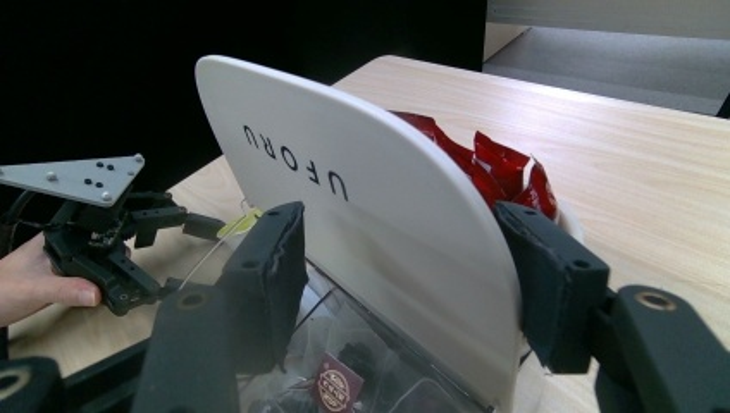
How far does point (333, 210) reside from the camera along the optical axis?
118 millimetres

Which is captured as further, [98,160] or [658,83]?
[658,83]

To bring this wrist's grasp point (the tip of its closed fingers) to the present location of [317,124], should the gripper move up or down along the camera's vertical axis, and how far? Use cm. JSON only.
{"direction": "up", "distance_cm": 2.7}

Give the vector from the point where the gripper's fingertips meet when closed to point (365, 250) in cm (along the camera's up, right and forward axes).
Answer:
(-0.7, -0.8, 0.2)

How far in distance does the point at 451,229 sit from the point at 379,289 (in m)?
0.056

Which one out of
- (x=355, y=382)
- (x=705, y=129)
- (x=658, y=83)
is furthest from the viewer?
(x=658, y=83)

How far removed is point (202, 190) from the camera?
0.468m

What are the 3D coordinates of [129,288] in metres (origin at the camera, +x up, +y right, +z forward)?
(-0.065, -0.184, 0.292)

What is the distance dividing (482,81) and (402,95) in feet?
0.354

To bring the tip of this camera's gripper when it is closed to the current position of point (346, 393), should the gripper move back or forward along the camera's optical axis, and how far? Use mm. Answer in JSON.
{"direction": "forward", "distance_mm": 33}

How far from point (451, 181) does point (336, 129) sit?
0.032m

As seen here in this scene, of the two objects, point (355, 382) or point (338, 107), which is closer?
point (338, 107)

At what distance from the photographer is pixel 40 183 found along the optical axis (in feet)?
0.824

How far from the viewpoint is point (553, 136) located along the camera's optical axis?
382 mm

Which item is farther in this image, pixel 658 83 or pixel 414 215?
pixel 658 83

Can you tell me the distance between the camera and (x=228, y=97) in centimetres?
15.2

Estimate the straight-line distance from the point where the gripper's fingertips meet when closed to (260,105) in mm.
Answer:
59

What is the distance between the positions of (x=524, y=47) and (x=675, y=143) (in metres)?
1.677

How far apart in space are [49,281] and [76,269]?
2.9 cm

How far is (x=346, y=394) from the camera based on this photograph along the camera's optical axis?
0.145 meters

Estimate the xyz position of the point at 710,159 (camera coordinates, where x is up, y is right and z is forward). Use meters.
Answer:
(0.040, 0.293, 0.315)

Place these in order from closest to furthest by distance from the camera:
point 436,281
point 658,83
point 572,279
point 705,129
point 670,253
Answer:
point 572,279 → point 436,281 → point 670,253 → point 705,129 → point 658,83

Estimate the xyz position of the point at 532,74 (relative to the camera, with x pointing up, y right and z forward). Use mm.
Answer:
(558, 716, 1582)

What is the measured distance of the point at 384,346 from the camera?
0.154 metres

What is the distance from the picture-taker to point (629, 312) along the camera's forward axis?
61 mm

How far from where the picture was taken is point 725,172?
0.300 m

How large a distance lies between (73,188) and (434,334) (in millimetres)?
276
